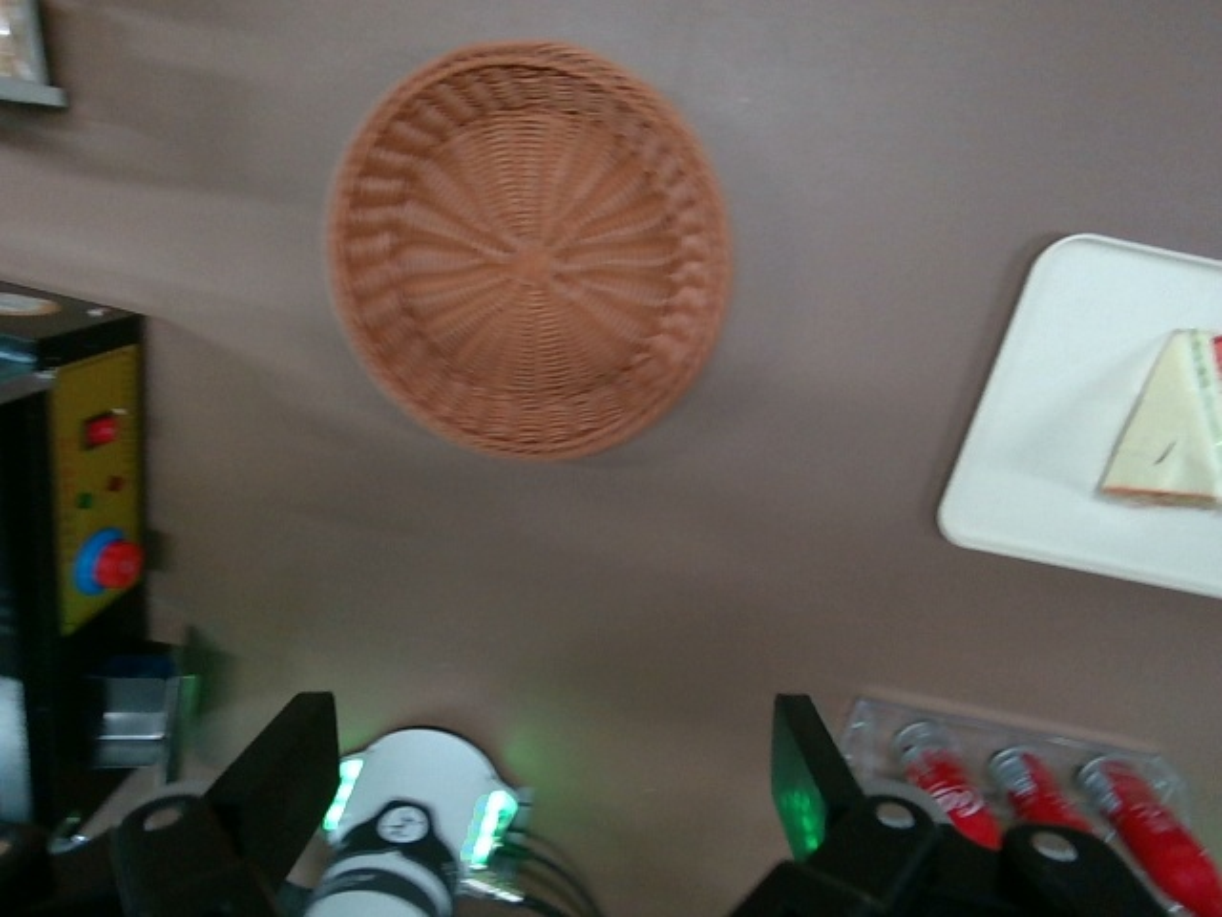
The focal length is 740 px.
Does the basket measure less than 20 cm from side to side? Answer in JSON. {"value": false}
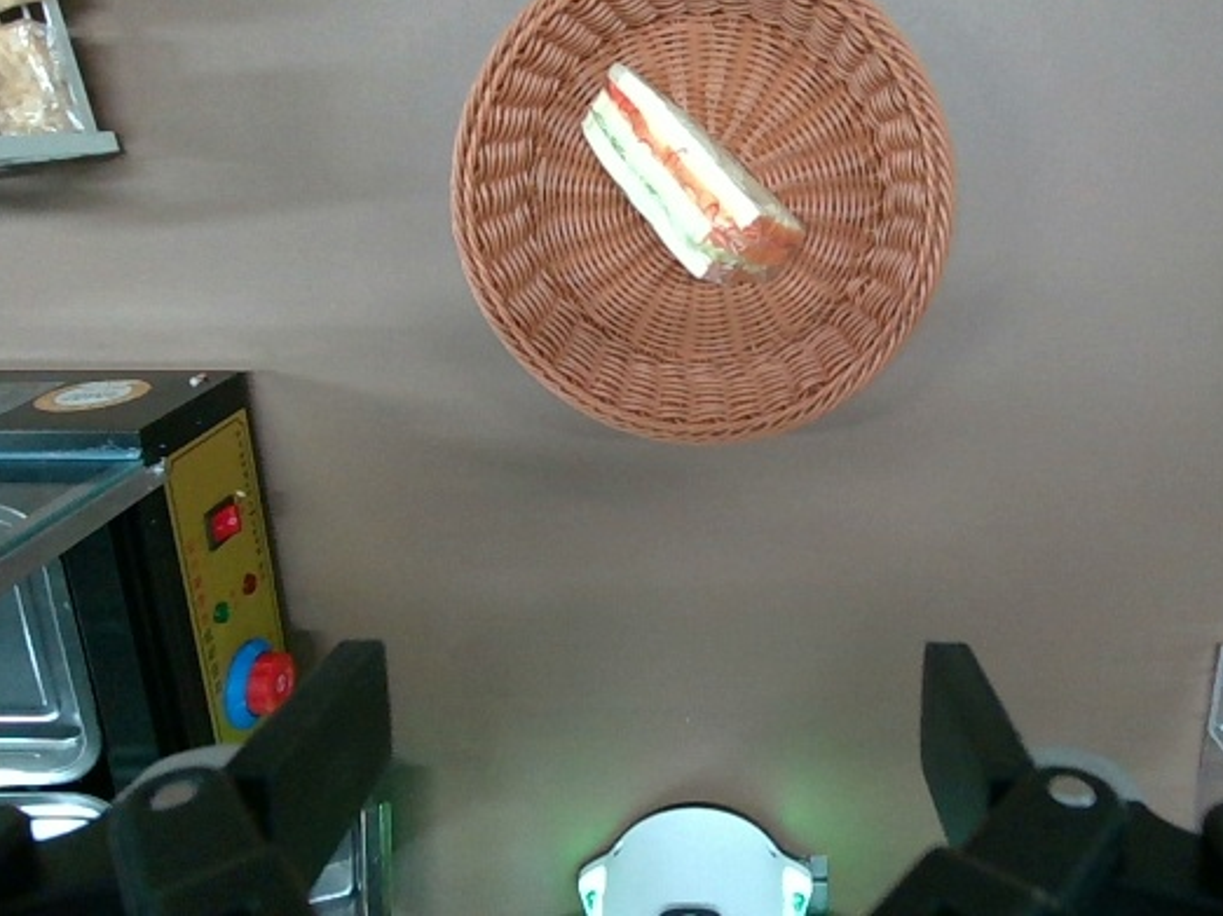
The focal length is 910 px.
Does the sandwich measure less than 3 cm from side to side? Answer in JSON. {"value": false}
